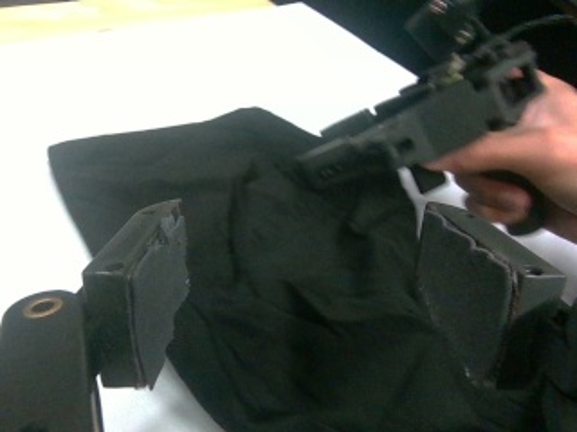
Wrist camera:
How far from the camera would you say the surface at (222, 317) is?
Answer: 19 cm
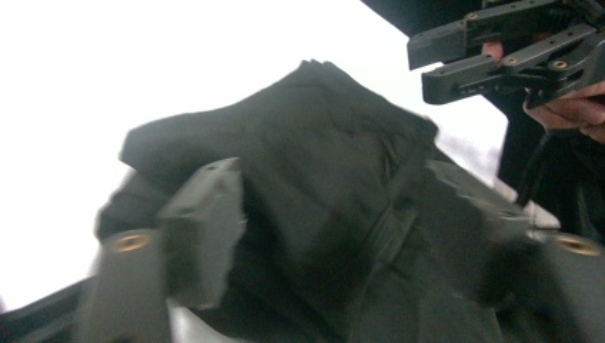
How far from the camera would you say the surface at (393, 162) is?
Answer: 25 cm
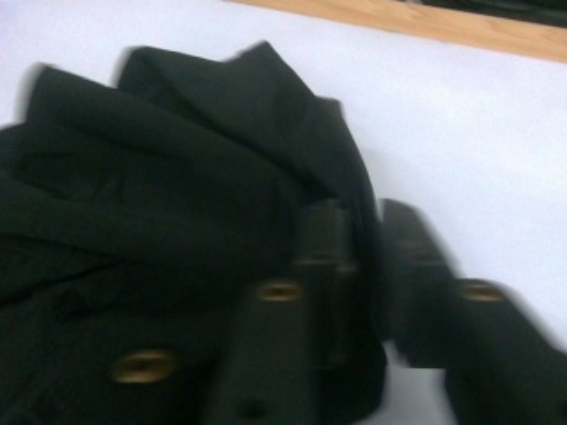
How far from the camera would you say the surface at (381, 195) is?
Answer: 21 cm
